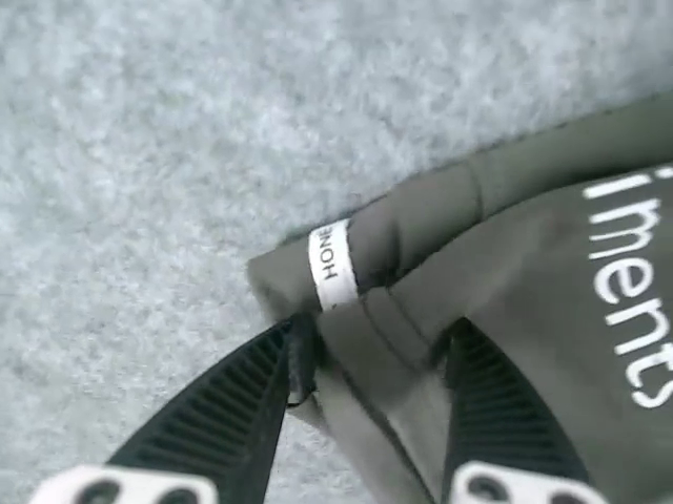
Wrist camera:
<question>Which lies at the greater depth: the dark shirt at 547,285 or the surface at 13,395?</question>
<answer>The surface at 13,395</answer>
<question>Which lies at the greater depth: the surface at 368,335 or the surface at 20,330?</question>
<answer>The surface at 20,330</answer>
<question>What's the straight distance from the white tag at 331,264 over to the dark shirt at 547,285? Round it. Spell it out.</question>
<answer>Six centimetres</answer>
<question>Tell me the distance between the surface at 55,258 and the surface at 13,395. Round it. Spell it out.</question>
<answer>Six centimetres</answer>
<question>Would you say the white tag at 331,264 sits under 7.6 centimetres away from the camera? Yes or no?</question>
<answer>No</answer>
<question>Give the depth of the surface at 321,267 relative to the camera. Round it. Spell it out.</question>
<answer>Thirteen centimetres</answer>
<question>Check: the surface at 148,308 nearer than 34 centimetres to camera? Yes or no?</question>
<answer>Yes</answer>
<question>Distance of the surface at 610,313 from the lens? Round it. Spell it out.</question>
<answer>Thirteen centimetres</answer>
